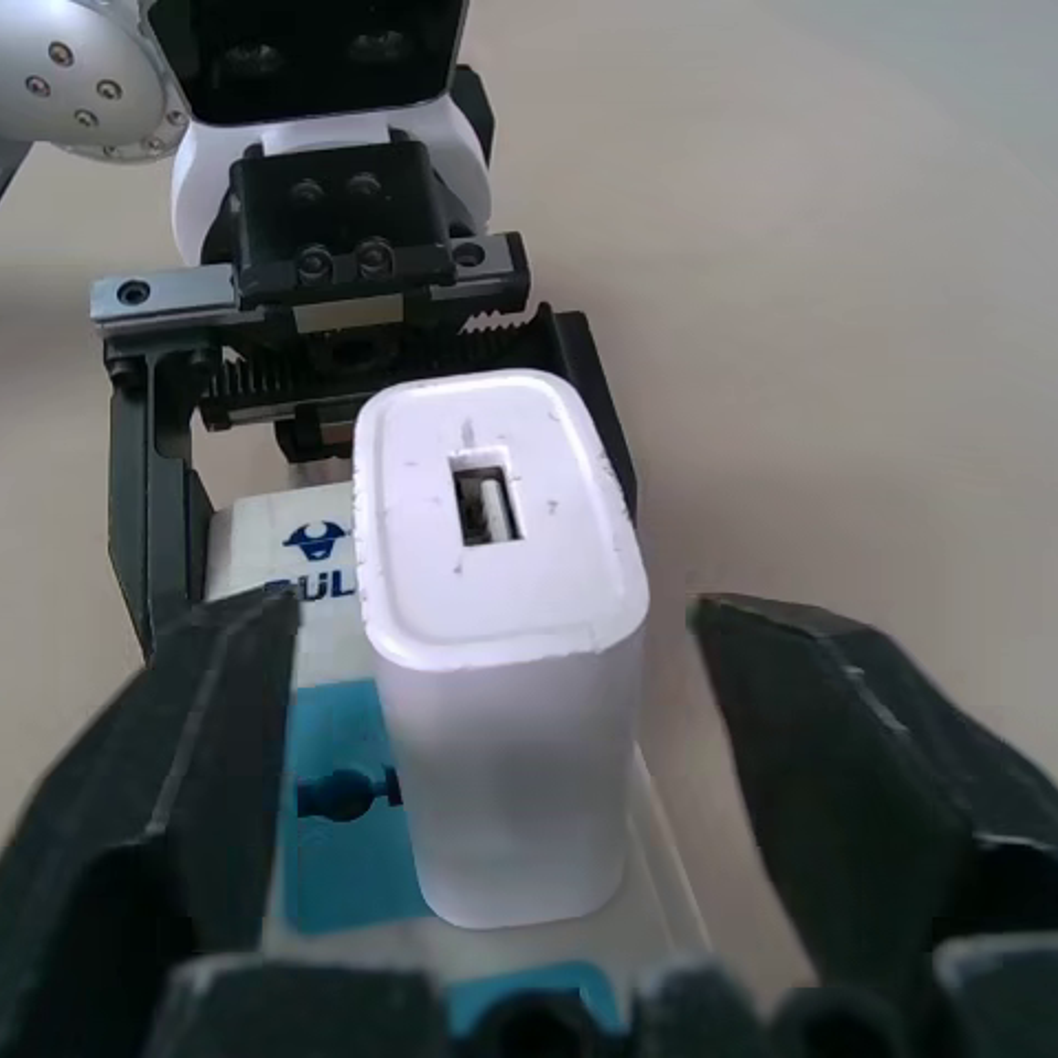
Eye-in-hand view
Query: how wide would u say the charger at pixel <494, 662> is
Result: 2.5 cm, roughly.
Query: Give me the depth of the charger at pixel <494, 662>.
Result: 7.8 cm.
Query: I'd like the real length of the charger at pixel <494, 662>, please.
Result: Probably 6.4 cm.
